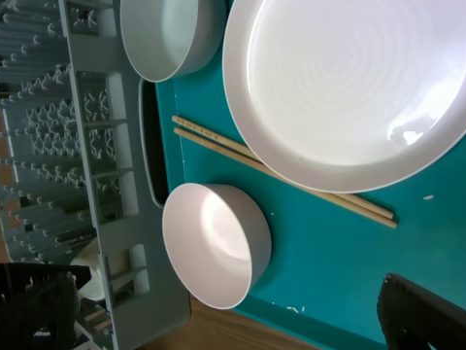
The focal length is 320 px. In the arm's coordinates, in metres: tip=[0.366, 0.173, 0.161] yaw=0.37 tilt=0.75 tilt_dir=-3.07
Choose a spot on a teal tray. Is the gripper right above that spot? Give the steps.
Teal tray: pixel (452, 246)
Where the gripper would land: (378, 190)
Gap right in the image ~ 0.042 m
Gap up in the image ~ -0.032 m
Image right, in the arm's axes = (cos(yaw), sin(yaw)) = (cos(0.37), sin(0.37)) = (0.932, 0.362)
Image up, in the arm's axes = (-sin(yaw), cos(yaw)) = (-0.362, 0.932)
Move = gap right * image right + gap up * image up = 0.042 * (0.932, 0.362) + (-0.032) * (-0.362, 0.932) = (0.051, -0.015) m
Target = tip + move = (0.366, 0.173) + (0.051, -0.015) = (0.417, 0.158) m
Distance to move = sqrt(0.051**2 + (-0.015)**2) = 0.053 m
Lined up (within 0.02 m)? 0.053 >= 0.02, so no
